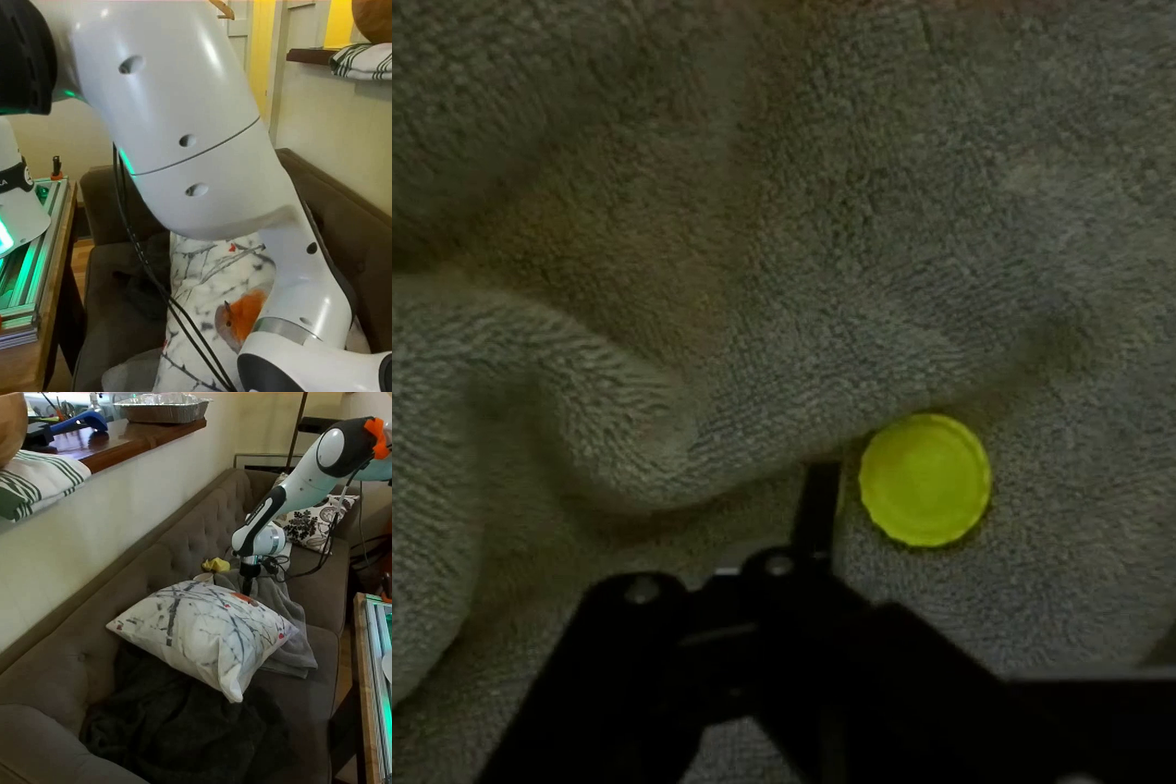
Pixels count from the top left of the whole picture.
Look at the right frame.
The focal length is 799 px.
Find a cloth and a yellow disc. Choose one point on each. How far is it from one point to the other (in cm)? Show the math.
Cloth: pixel (952, 273), depth: about 17.7 cm
Yellow disc: pixel (925, 480), depth: about 18.4 cm
Gap across the image: about 4.7 cm
Depth gap = 18.4 - 17.7 = 0.7 cm
Total distance = sqrt(gap across the image^2 + depth gap^2) = sqrt(4.7^2 + 0.7^2) = 4.8 cm
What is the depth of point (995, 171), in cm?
17.4
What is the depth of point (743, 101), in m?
0.160
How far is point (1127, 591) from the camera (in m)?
0.177
